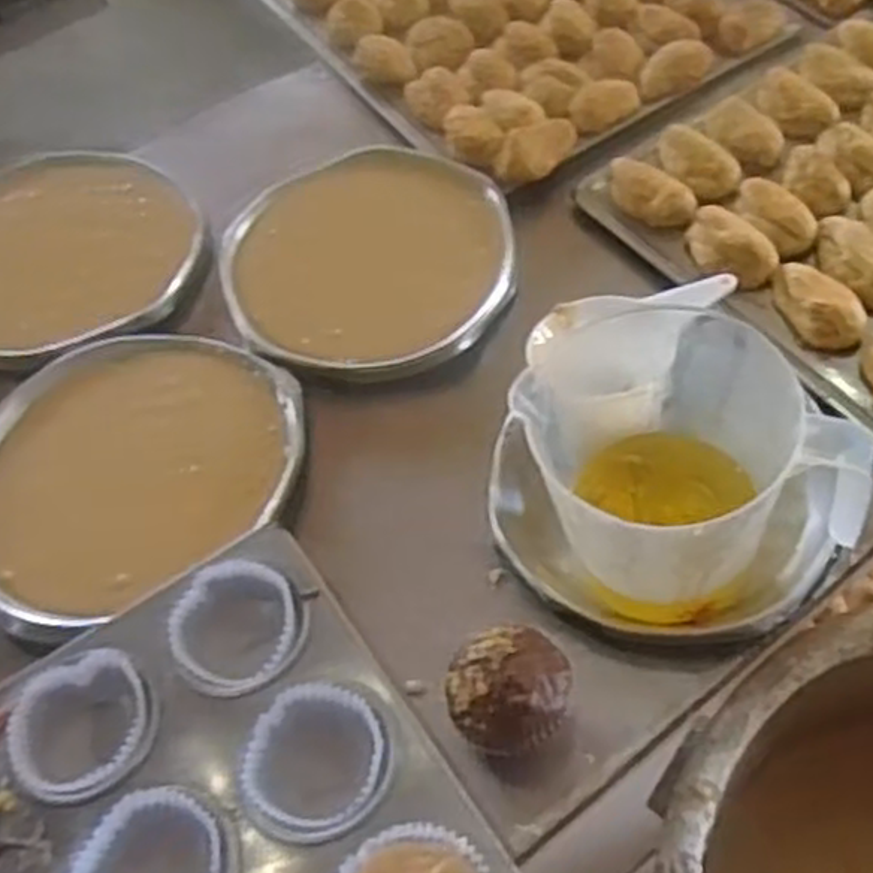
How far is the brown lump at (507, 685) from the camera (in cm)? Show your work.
Opposite edges: (509, 626), (509, 759)
True size ~ 6.7 cm
Size in pixels = 759 - 626 = 133 px
Focal length ~ 1060 px
Depth = focal length * true size / size in pixels = 1060 * 6.7 / 133 = 53.4 cm
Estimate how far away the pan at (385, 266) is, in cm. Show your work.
Opposite edges: (219, 264), (516, 264)
True size ~ 20.4 cm
Size in pixels = 516 - 219 = 297 px
Depth = focal length * true size / size in pixels = 1060 * 20.4 / 297 = 72.8 cm
